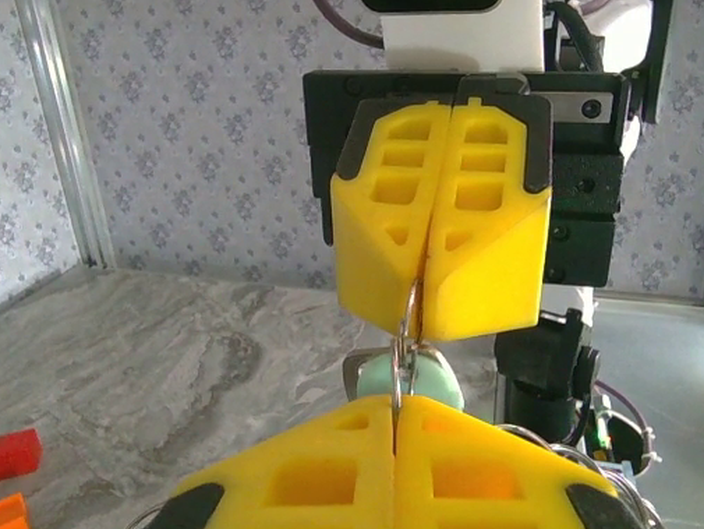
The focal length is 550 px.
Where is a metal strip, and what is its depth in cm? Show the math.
Pixel: (41, 20)
Edge pixels: (36, 81), (68, 72)
Size in the image = √((68 - 36)² + (81 - 72)²) = 33 px
Physical size ≈ 5.0 cm
Distance = focal length · physical size / size in the image = 550 · 5.0 / 33 = 83.3 cm
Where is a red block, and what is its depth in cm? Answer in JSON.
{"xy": [2, 457], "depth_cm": 50.4}
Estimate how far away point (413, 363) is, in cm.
10.9
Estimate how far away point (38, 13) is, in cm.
83.2
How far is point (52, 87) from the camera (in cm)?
87.3
